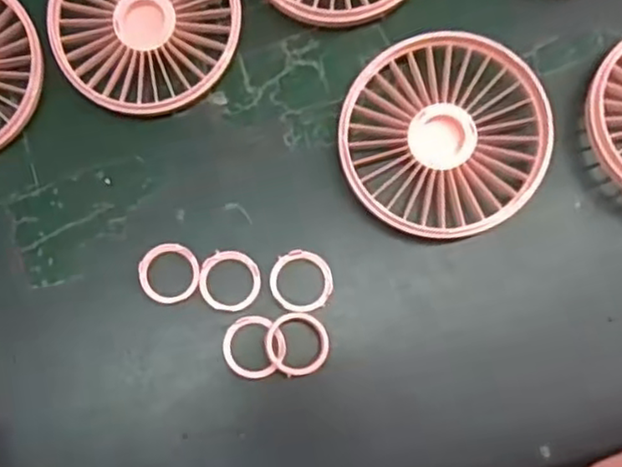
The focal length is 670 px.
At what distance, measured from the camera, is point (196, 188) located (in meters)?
0.32

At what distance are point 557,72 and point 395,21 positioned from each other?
0.08 meters

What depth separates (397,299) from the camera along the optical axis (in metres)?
0.31

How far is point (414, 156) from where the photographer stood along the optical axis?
0.32 m

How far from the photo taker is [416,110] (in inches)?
12.65

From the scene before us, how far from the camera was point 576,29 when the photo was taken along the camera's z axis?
34.1 cm

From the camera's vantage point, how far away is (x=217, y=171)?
31.7 centimetres

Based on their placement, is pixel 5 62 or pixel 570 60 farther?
pixel 570 60

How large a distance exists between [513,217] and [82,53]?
21.2 cm

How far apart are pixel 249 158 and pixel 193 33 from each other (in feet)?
0.21

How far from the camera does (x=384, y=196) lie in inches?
12.30

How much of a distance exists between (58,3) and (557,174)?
9.54 inches

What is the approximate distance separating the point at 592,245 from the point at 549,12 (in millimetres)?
108

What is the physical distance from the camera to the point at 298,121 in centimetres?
32.5

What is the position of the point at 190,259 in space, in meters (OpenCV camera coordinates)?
(-0.056, 0.012, 0.303)

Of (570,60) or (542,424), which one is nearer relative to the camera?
(542,424)

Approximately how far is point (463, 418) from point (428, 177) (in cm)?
10.7

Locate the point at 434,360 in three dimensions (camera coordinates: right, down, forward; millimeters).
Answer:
(52, 57, 307)

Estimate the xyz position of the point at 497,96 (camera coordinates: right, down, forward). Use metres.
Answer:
(0.080, -0.060, 0.331)

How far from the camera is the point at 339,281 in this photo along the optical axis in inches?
12.10
